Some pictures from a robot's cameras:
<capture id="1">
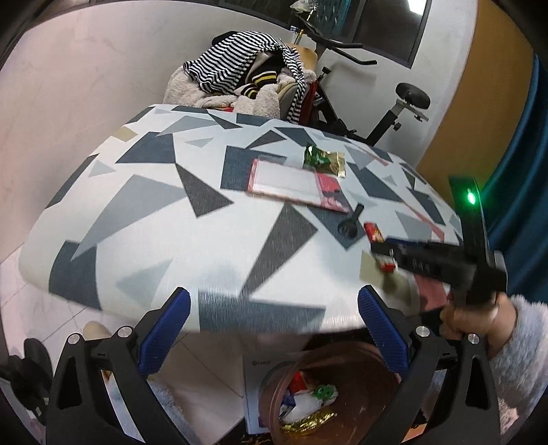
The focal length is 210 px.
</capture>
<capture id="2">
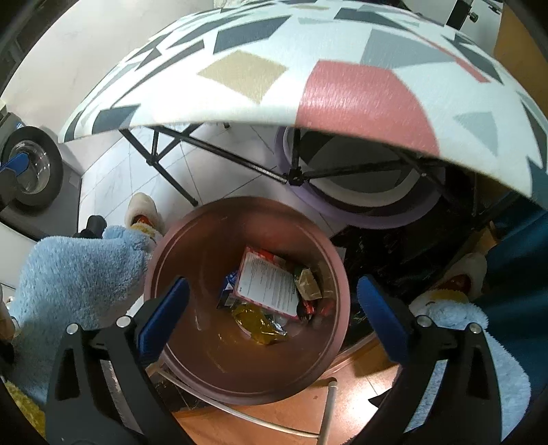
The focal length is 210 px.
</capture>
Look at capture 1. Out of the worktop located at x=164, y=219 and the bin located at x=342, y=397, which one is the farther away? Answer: the bin
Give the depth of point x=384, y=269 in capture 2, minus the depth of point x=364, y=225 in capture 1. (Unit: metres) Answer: 0.187 meters
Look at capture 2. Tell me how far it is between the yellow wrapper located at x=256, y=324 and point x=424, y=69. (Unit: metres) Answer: 0.447 meters
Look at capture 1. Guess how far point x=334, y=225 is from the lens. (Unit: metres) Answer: 0.282 meters
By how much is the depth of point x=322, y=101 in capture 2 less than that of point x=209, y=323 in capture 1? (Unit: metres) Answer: 0.054 meters
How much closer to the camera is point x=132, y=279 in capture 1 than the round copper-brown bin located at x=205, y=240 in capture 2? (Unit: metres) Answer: 0.153 meters
